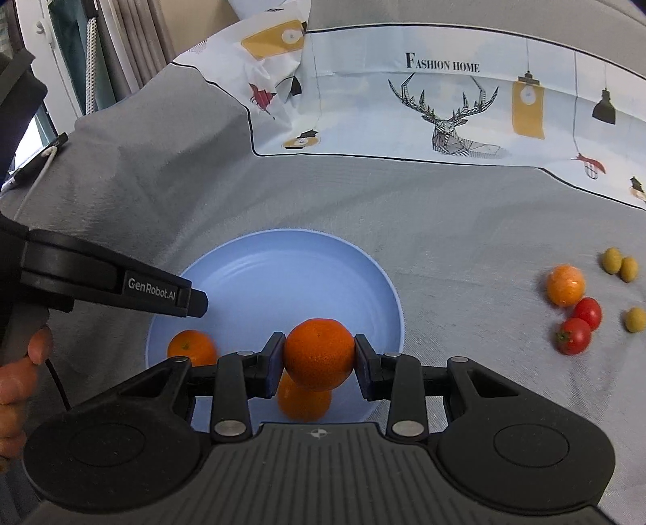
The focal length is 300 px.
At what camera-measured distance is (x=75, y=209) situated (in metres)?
0.201

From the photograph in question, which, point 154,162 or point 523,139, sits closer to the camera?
point 154,162

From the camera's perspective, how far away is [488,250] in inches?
10.25

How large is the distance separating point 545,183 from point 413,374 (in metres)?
0.387

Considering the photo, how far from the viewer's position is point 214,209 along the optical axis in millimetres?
363

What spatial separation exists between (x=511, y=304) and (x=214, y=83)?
454 millimetres

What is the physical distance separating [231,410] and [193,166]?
0.339 m

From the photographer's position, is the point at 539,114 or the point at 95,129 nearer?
the point at 95,129

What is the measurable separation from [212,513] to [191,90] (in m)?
0.433

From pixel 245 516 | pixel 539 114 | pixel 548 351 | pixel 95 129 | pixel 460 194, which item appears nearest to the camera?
pixel 245 516

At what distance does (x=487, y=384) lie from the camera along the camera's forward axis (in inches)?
2.93

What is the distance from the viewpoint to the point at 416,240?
28.2 cm

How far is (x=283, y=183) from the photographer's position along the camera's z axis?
14.94 inches

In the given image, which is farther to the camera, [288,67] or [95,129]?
[288,67]

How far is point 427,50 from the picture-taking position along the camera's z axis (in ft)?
1.253

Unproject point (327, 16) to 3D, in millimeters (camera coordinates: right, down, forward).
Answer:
(12, -449, 391)

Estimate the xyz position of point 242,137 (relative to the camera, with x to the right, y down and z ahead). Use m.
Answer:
(-0.115, -0.196, 0.401)

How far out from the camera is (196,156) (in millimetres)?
328

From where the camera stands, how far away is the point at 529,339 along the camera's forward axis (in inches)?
7.70

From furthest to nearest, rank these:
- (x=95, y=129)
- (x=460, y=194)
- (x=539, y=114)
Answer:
(x=539, y=114) → (x=460, y=194) → (x=95, y=129)

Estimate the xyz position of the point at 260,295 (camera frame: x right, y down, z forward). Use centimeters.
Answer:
(-5.2, 2.0, 25.3)

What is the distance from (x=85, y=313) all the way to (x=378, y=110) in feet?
1.727

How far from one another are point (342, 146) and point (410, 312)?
11.88 inches
